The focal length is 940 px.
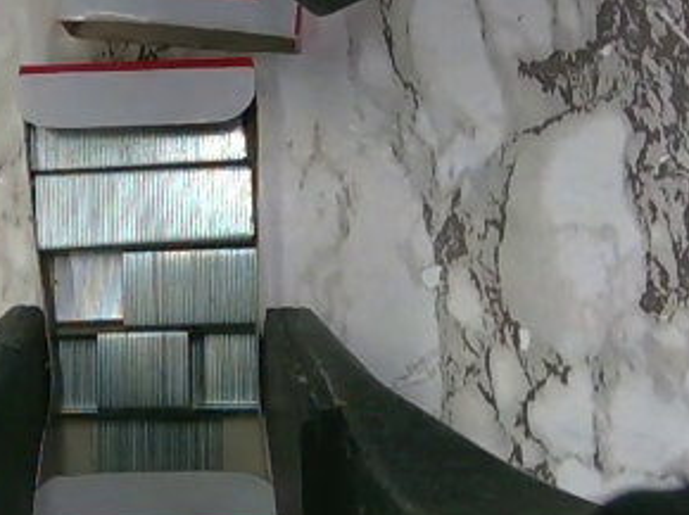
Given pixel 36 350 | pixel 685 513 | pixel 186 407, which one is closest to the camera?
pixel 685 513

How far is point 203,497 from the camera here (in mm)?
150

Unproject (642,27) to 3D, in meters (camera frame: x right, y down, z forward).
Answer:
(0.048, -0.038, 0.161)

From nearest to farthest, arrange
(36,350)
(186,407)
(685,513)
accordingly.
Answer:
(685,513) < (36,350) < (186,407)

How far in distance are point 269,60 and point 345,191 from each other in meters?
0.025

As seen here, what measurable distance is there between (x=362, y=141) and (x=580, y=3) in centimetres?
4.3

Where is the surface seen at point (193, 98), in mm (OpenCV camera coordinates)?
(-24, -25, 146)

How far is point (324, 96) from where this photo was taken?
15.7 centimetres

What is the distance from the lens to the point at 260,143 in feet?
0.511

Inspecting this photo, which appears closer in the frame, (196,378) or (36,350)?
(36,350)

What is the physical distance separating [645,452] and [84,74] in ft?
0.353

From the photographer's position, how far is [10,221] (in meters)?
0.152

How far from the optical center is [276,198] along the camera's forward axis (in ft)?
0.510

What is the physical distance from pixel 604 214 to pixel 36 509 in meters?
0.103

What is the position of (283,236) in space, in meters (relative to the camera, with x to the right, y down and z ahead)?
(-0.010, -0.004, 0.155)

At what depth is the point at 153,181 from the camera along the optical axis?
150mm

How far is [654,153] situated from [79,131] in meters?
0.094

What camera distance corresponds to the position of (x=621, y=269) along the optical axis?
0.159 m

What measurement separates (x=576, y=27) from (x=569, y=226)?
3.3cm

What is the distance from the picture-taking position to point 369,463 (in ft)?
0.283

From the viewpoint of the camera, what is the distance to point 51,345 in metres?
0.150

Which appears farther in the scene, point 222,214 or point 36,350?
point 222,214
